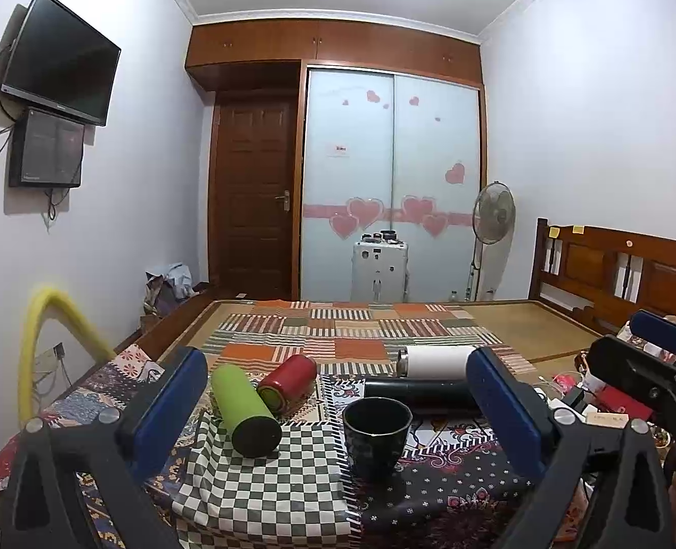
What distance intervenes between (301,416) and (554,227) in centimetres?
175.4

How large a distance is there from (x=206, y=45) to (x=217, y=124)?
862 mm

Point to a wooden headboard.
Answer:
(633,273)

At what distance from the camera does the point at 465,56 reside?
2.076m

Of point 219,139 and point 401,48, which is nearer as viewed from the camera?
point 401,48

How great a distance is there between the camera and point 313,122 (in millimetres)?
2185

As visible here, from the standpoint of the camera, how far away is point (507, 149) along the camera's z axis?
1.966 m

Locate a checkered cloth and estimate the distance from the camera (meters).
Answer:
(266,487), 0.283 meters

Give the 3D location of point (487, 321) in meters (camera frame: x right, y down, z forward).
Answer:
(0.713, 0.231, 1.371)

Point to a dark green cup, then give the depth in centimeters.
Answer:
(377, 436), 27.0 centimeters

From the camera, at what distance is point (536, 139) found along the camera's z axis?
5.243 feet

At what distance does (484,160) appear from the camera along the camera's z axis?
2.287 m

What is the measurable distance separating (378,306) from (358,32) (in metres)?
2.162

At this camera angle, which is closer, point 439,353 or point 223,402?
point 223,402

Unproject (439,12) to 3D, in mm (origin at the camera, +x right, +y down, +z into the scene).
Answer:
(819, -2079, 1753)

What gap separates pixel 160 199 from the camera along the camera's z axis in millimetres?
1986

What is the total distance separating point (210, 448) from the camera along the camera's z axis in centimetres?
32.4

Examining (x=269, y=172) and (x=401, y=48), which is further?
(x=269, y=172)

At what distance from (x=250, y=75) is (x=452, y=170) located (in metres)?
1.927

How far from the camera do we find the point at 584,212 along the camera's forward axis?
4.117ft
